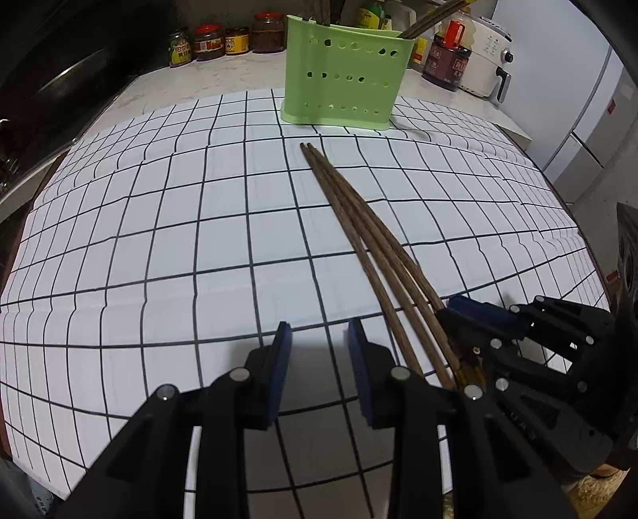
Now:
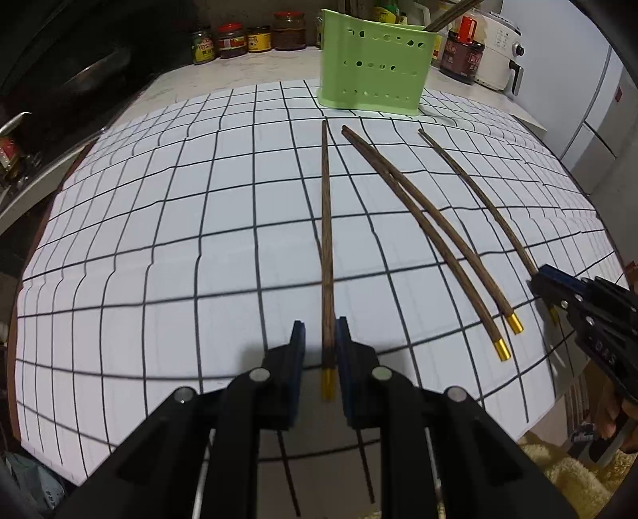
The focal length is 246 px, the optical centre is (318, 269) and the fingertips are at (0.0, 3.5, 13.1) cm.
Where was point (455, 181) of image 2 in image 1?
[420, 209]
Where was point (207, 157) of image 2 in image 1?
[160, 186]
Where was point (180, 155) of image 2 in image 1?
[135, 180]
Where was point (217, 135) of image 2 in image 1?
[170, 159]
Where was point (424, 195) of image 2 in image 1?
[387, 228]
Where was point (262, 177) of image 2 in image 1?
[214, 211]
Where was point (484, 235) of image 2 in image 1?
[446, 275]
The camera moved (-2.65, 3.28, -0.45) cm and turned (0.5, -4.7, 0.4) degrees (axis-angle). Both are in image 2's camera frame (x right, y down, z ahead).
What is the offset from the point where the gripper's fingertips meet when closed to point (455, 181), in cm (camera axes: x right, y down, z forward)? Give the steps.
Match in image 1: (420, 209)
Lens distortion: too large to triangulate
Estimated depth ~ 20.3 cm
Right of the camera ~ 13.5 cm
Down from the camera ~ -8.7 cm
Offset = (right, down, depth) - fingertips = (13.5, -8.7, 20.3) - (0.0, 3.5, 13.1) = (13.5, -12.2, 7.2) cm
Between the fingers? no
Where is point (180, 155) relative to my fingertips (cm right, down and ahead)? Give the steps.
Match in image 1: (135, 180)
Lens distortion: too large to triangulate
Estimated depth ~ 20.6 cm
Right of the camera ~ -14.3 cm
Down from the camera ~ -11.8 cm
Offset = (right, down, depth) - fingertips = (-14.3, -11.8, 20.6) - (0.0, 3.5, 13.1) = (-14.3, -15.3, 7.5) cm
Between the fingers? no
